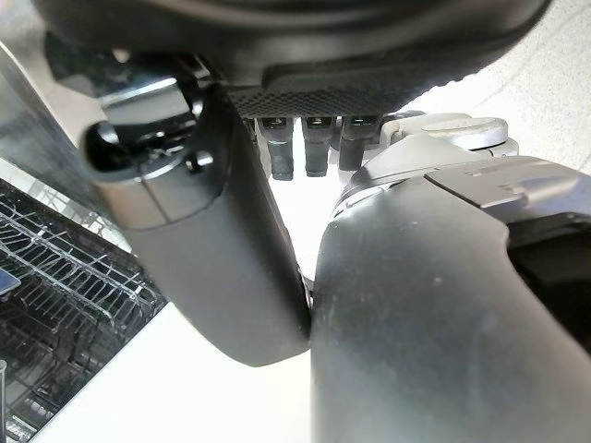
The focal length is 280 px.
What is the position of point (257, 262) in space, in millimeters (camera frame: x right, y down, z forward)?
(-8, 7, 60)

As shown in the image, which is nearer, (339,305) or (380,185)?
(339,305)

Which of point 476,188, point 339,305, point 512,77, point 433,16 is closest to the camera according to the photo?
point 433,16

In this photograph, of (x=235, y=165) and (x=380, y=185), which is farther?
(x=380, y=185)

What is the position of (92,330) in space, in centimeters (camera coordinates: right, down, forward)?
(-37.8, 18.7, 52.7)

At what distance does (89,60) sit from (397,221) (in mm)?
76

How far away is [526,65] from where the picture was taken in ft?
1.888

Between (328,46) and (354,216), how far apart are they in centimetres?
5.5

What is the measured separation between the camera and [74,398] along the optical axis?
38.3 centimetres

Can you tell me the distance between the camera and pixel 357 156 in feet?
0.513

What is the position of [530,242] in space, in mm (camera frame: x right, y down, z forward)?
(63, 3, 74)

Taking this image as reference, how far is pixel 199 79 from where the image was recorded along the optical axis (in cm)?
4.9

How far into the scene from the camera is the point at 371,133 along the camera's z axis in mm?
127

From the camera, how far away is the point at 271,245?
6.1 cm

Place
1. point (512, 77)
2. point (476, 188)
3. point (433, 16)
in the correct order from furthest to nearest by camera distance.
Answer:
1. point (512, 77)
2. point (476, 188)
3. point (433, 16)

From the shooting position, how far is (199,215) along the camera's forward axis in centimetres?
4.8

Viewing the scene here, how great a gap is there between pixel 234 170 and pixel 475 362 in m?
0.050

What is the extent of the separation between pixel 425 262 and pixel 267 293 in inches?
1.45

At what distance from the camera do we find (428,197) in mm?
92

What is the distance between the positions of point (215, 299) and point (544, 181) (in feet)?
0.363

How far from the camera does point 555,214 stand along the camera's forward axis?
81mm

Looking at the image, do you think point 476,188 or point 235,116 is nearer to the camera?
point 235,116
